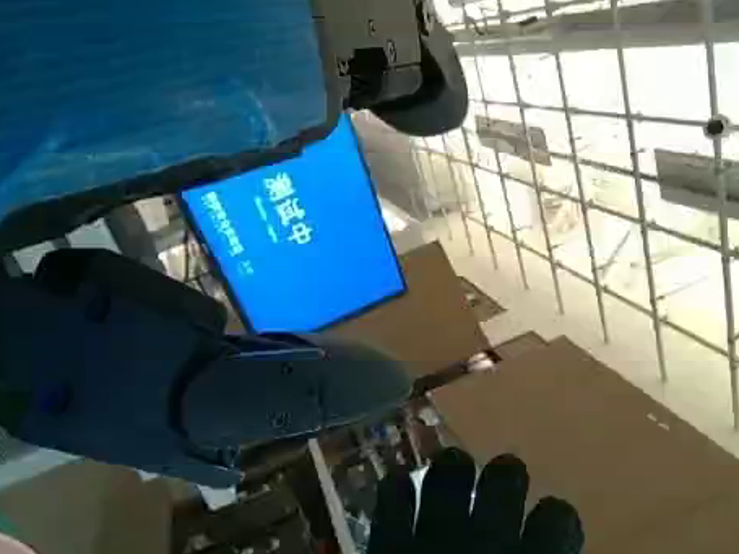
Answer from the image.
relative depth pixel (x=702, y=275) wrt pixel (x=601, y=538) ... 0.88 metres
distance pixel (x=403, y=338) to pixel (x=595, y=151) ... 1.54 metres
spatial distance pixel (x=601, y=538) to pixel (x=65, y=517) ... 1.99 metres
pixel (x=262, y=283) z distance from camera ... 1.25 metres
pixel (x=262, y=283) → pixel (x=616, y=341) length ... 3.25 metres
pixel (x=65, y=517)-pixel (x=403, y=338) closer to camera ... pixel (x=65, y=517)
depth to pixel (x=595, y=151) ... 3.75 metres
